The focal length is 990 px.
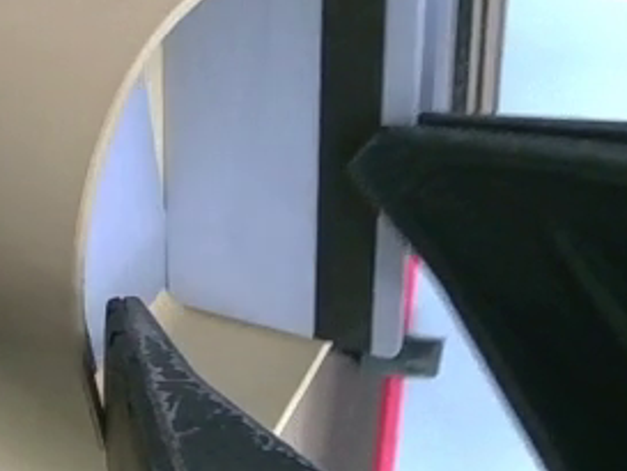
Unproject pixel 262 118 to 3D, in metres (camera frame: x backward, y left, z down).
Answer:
(-0.204, 0.011, -0.024)

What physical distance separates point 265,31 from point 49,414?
92 millimetres

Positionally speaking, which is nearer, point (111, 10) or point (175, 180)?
point (111, 10)

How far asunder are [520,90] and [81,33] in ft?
0.830

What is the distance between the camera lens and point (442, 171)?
0.596 feet

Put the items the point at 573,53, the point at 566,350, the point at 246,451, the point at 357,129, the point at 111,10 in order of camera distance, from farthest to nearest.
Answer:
the point at 573,53 → the point at 357,129 → the point at 566,350 → the point at 111,10 → the point at 246,451

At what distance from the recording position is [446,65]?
0.704ft

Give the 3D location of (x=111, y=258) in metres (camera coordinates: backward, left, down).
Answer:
(-0.197, 0.041, 0.005)

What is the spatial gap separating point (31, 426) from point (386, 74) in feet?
0.314

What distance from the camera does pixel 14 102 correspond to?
5.21 inches

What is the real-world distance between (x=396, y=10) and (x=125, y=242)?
0.070 meters

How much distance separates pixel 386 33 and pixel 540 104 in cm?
19.0

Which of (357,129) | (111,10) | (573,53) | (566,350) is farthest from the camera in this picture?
(573,53)

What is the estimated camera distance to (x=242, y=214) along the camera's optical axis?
21.4 cm

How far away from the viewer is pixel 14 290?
5.14 inches

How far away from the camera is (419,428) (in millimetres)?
365

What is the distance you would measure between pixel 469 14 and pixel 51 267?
121mm

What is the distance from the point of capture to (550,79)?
0.371 metres

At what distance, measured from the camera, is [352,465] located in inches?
14.98

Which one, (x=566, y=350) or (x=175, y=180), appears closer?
(x=566, y=350)

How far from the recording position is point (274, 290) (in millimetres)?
220

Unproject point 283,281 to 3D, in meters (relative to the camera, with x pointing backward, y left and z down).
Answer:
(-0.219, 0.007, 0.010)
